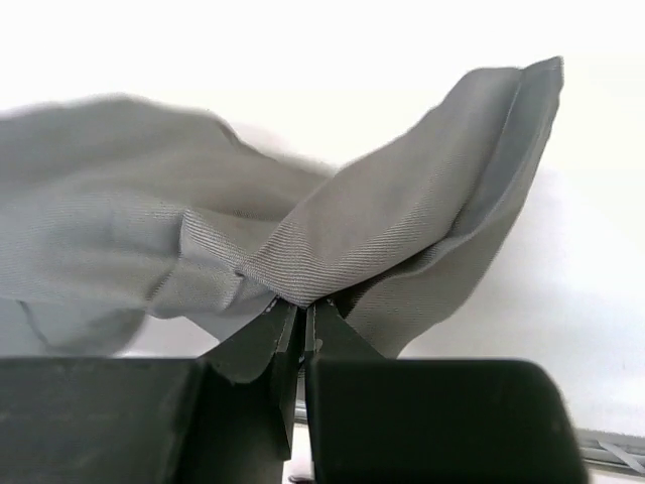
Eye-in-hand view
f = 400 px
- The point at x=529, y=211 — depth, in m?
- 0.321 m
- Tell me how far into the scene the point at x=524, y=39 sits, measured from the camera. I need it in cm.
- 29.8 cm
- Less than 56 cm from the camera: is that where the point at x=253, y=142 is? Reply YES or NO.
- YES
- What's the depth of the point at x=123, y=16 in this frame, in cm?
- 38.3 cm
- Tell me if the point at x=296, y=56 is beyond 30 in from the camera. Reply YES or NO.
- NO
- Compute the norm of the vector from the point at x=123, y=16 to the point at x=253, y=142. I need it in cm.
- 18.3 cm
